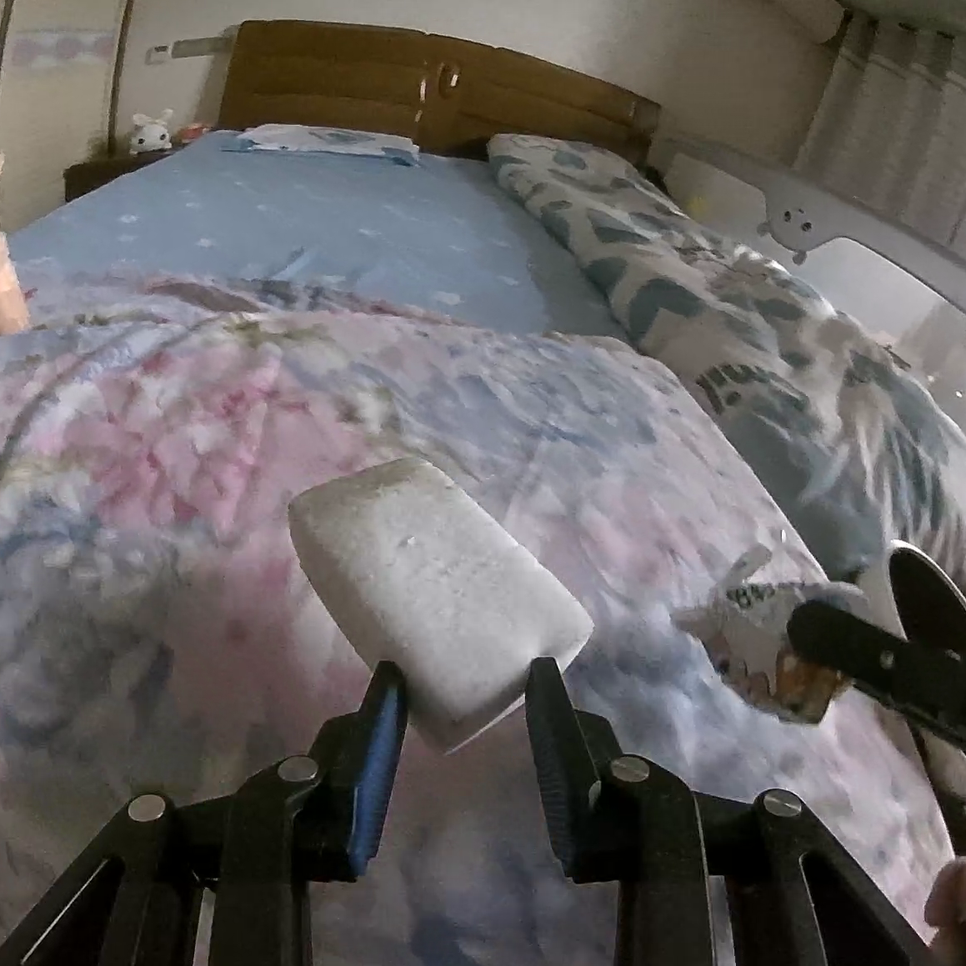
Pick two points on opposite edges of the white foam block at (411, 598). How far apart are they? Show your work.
True size ≈ 5.0 cm
Endpoints: (352, 645), (503, 528)
Size in pixels = sqrt((503 - 352)^2 + (645 - 528)^2) = 191 px
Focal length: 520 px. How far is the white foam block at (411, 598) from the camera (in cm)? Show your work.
Depth = focal length * true size / size in pixels = 520 * 5.0 / 191 = 13.6 cm
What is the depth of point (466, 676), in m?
0.11
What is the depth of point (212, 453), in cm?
21.3
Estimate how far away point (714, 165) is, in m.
1.30
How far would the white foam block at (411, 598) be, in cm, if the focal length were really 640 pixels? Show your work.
Depth = focal length * true size / size in pixels = 640 * 5.0 / 191 = 16.8 cm
